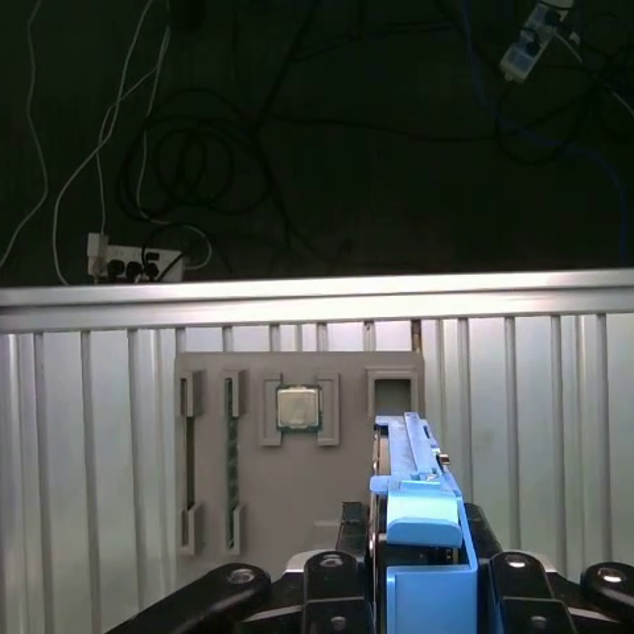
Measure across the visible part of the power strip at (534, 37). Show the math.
Actual size ~ 7.8 cm
Endpoints: (521, 28), (547, 45)
Size in pixels = sqrt((547 - 521)**2 + (45 - 28)**2) = 31 px
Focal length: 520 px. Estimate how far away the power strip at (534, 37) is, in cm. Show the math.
Distance = focal length * actual size / size in pixels = 520 * 7.8 / 31 = 130.8 cm
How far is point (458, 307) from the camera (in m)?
0.45
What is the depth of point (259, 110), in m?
1.26
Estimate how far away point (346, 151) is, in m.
1.27
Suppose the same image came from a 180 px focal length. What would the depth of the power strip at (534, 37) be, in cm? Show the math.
Distance = focal length * actual size / size in pixels = 180 * 7.8 / 31 = 45.3 cm
